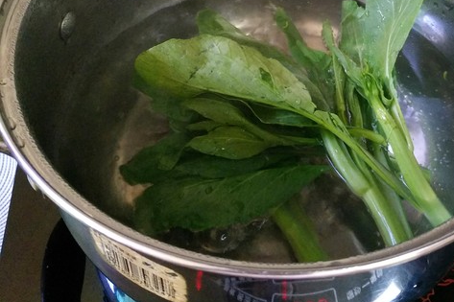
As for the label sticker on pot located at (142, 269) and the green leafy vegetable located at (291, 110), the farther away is the green leafy vegetable.
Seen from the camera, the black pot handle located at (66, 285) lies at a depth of 43.0 centimeters.
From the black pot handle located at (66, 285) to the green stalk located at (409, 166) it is 18.7 centimeters.
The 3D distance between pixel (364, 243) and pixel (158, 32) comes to 18.2 centimeters.
